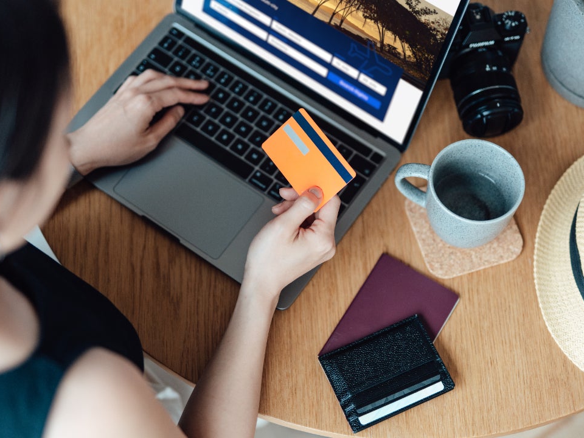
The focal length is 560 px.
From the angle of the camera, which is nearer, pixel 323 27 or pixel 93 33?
pixel 323 27

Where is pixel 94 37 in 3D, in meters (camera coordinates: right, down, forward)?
(-0.31, -0.28, 0.88)

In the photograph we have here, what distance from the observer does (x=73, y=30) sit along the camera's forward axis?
0.88m

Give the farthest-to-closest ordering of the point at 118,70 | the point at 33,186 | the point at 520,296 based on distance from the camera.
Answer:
the point at 118,70, the point at 520,296, the point at 33,186

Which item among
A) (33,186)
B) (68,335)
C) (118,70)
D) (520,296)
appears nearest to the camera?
(33,186)

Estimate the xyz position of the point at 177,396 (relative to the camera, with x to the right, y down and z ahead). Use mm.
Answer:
(-205, 317, 1004)

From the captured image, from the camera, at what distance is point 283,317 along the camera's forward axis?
0.71 metres

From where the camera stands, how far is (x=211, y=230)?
0.74 meters

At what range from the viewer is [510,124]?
2.45ft

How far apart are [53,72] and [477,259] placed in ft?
1.76

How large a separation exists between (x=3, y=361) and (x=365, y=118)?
0.51 metres

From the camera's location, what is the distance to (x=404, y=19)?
0.63 meters

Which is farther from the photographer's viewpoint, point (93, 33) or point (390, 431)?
point (93, 33)

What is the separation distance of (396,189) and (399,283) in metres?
0.13

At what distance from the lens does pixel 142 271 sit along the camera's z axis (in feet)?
2.45

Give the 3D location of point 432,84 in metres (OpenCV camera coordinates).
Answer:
(0.17, -0.16, 0.67)

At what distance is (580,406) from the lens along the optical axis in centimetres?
65

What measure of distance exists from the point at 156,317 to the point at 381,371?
0.96 feet

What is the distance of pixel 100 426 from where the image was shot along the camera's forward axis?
20.9 inches

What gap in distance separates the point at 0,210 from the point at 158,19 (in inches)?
21.2

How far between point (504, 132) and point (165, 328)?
0.53m

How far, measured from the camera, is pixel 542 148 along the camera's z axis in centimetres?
77

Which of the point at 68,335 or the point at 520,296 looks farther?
the point at 520,296
